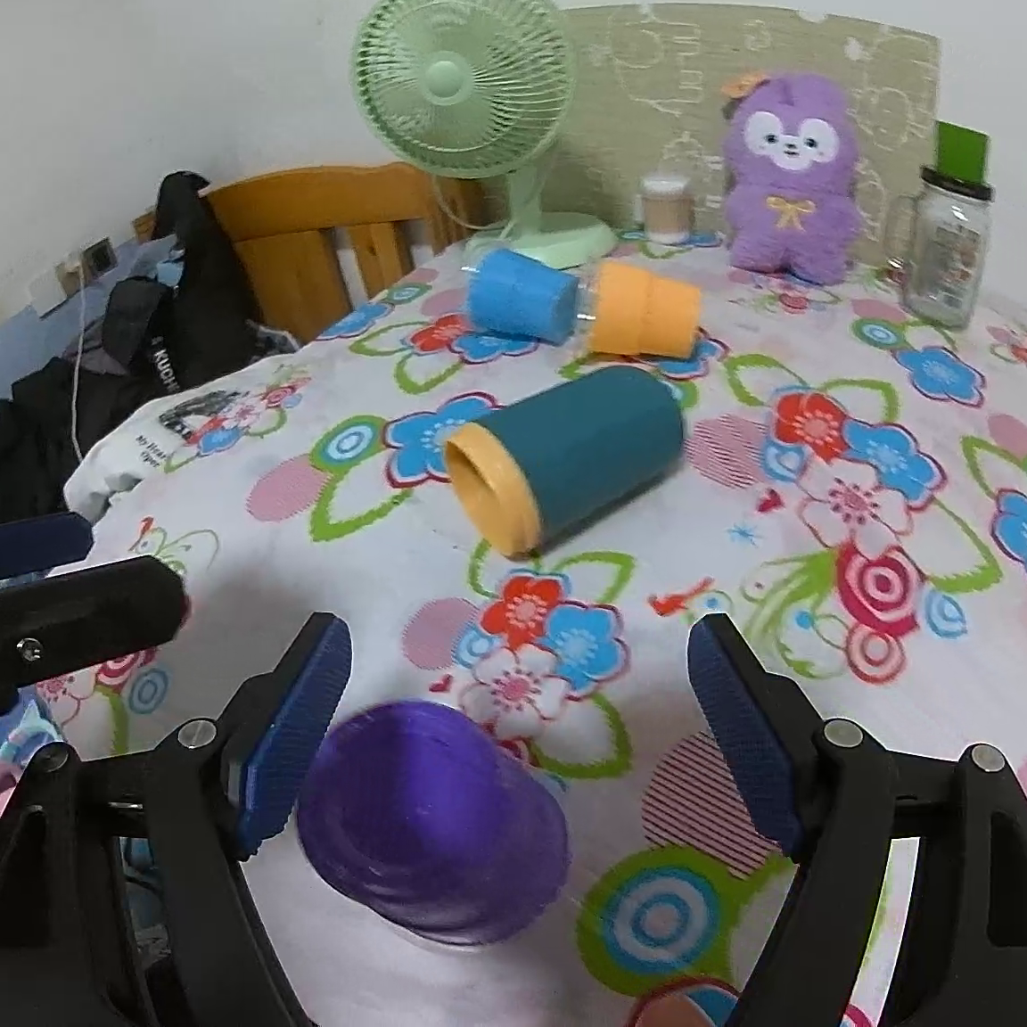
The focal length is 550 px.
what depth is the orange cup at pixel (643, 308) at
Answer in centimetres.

Measured from the camera, the orange cup at pixel (643, 308) is 33.9 cm away.

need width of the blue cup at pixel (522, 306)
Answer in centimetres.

The span of the blue cup at pixel (522, 306) from edge to edge is 8.5 cm.

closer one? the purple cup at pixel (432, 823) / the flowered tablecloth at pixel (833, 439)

For the purple cup at pixel (432, 823) versus the flowered tablecloth at pixel (833, 439), closer to the camera is the purple cup.

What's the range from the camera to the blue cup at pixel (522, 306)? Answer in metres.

The blue cup at pixel (522, 306) sits 0.389 m from the camera.

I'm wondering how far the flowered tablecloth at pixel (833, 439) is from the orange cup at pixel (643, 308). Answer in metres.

The 3D distance between the orange cup at pixel (643, 308) and the flowered tablecloth at pixel (833, 439) comes to 0.147 m.

